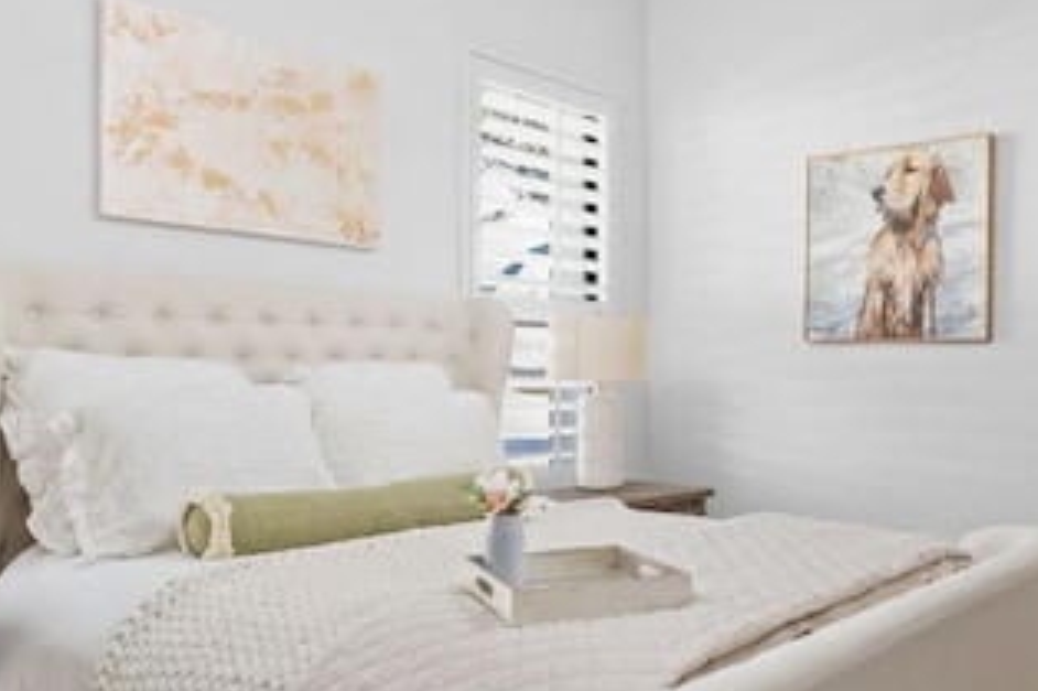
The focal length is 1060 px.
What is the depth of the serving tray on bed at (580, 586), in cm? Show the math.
Edges: (470, 593), (689, 573)
Physical span: about 36.3 cm
Span in pixels = sqrt((689 - 470)^2 + (593 - 573)^2) = 220 px
Distance = focal length * physical span / span in pixels = 1060 * 36.3 / 220 = 174.9 cm
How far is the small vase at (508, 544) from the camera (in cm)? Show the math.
Edges: (509, 511), (507, 585)
Physical span: about 12.7 cm
Span in pixels = sqrt((509 - 507)^2 + (585 - 511)^2) = 74 px
Distance = focal length * physical span / span in pixels = 1060 * 12.7 / 74 = 181.9 cm
